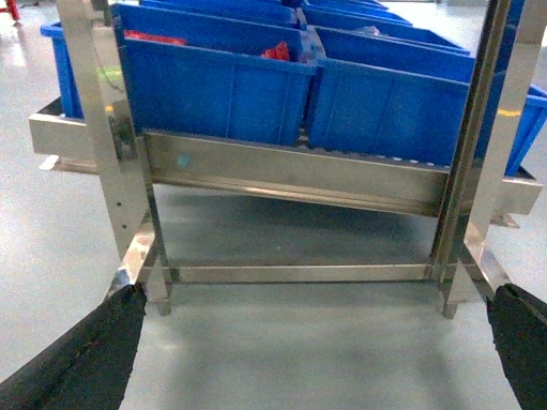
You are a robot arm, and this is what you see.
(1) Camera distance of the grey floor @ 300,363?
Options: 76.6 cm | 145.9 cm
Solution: 76.6 cm
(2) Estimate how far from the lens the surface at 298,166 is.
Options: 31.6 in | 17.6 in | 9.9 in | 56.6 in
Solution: 31.6 in
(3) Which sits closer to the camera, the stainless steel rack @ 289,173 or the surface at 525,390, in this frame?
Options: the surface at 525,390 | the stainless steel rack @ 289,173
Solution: the surface at 525,390
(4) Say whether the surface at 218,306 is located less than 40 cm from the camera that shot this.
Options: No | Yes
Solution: No
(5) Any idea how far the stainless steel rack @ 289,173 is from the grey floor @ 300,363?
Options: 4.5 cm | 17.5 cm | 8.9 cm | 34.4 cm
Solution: 34.4 cm
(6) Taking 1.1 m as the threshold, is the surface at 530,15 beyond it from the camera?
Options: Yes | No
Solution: No
